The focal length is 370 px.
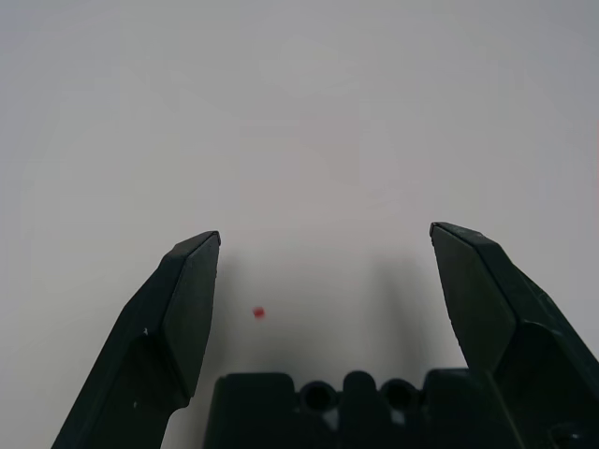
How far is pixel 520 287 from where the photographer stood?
0.082 m

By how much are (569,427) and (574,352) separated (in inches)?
0.51

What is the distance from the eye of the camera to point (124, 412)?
0.069 metres

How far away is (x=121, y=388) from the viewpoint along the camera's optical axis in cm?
6.9

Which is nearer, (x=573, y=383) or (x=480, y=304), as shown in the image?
(x=573, y=383)

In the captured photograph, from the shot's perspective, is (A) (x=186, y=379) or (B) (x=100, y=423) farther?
(A) (x=186, y=379)

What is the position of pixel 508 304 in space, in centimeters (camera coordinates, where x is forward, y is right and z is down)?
(7.8, 4.3, 1.6)

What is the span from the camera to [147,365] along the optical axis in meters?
0.077

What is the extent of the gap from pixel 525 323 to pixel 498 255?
0.88 inches

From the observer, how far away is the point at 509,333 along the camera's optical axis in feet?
0.251

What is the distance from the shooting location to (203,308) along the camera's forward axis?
104 mm

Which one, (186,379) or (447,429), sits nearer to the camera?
(447,429)

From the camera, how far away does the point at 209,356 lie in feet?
0.453

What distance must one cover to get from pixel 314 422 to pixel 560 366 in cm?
4.7

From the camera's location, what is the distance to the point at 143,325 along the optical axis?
77mm

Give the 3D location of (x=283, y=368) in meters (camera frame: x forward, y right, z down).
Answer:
(0.137, -0.007, 0.052)

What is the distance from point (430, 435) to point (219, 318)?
4.06 inches

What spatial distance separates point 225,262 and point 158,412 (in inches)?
3.26

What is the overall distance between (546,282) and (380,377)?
0.088 metres

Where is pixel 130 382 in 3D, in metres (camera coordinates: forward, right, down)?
(0.072, -0.033, 0.030)

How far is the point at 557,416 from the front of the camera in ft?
0.226
